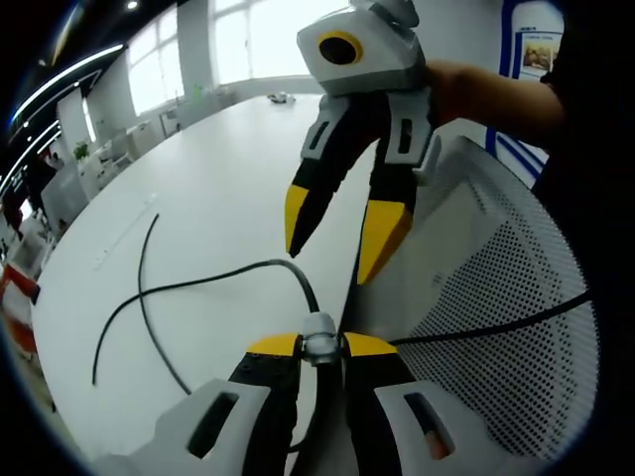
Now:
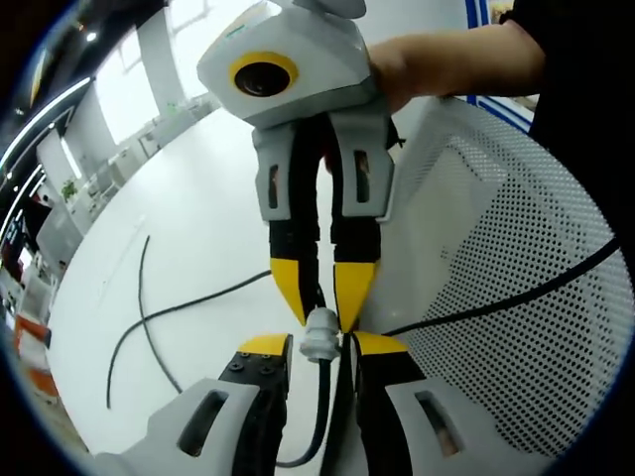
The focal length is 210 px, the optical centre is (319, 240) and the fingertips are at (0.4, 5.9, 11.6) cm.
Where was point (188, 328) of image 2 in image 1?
[185, 308]
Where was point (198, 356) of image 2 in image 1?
[193, 336]
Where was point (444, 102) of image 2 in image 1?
[466, 146]
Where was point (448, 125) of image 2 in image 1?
[465, 166]
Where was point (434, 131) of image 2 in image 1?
[450, 169]
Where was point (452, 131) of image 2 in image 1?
[467, 172]
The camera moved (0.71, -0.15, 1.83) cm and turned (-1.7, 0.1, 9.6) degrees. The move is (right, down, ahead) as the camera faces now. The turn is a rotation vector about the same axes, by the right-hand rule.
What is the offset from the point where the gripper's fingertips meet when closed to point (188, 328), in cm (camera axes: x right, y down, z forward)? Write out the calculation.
Match in image 1: (185, 308)
Lens distortion: too large to triangulate
Depth ≈ 24.5 cm
Right of the camera ≈ -19.5 cm
Down from the camera ≈ 13.1 cm
From the fingertips = (right, down, depth) - fingertips = (-19.5, 13.1, 24.5) - (0.4, 5.9, 11.6) = (-19.9, 7.2, 12.9) cm
Between the fingers? no
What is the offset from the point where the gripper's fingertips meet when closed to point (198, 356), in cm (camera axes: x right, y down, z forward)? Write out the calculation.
Match in image 1: (193, 336)
Lens distortion: too large to triangulate
Depth ≈ 21.8 cm
Right of the camera ≈ -16.4 cm
Down from the camera ≈ 15.8 cm
From the fingertips = (right, down, depth) - fingertips = (-16.4, 15.8, 21.8) - (0.4, 5.9, 11.6) = (-16.8, 9.9, 10.2) cm
Between the fingers? no
